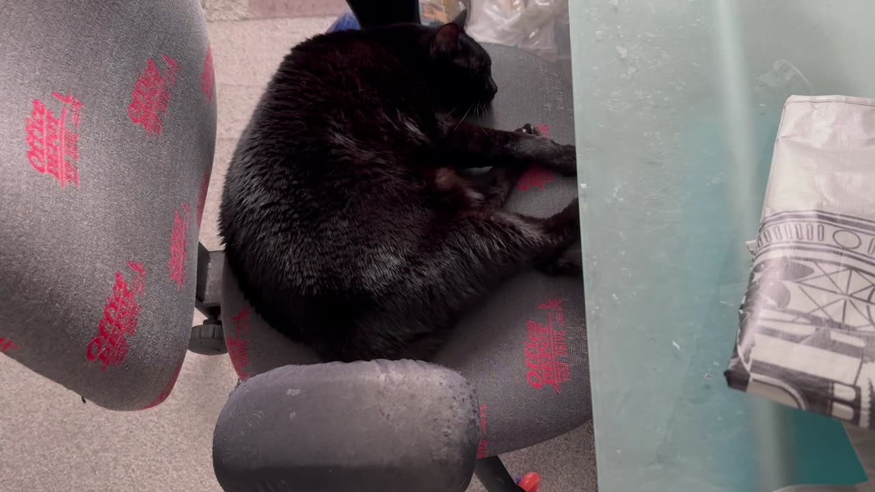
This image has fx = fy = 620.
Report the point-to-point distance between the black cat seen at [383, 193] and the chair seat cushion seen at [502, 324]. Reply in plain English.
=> From the black cat seen at [383, 193] to the chair seat cushion seen at [502, 324] it is 202mm.
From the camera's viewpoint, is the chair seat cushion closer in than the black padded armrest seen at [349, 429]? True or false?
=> false
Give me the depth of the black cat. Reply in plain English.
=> Judging by eye, the black cat is 712mm from the camera.
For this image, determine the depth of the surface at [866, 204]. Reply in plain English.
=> In camera coordinates, the surface at [866, 204] has a depth of 426mm.
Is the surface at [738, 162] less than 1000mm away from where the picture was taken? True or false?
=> true
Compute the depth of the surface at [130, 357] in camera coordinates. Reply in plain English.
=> In camera coordinates, the surface at [130, 357] has a depth of 514mm.
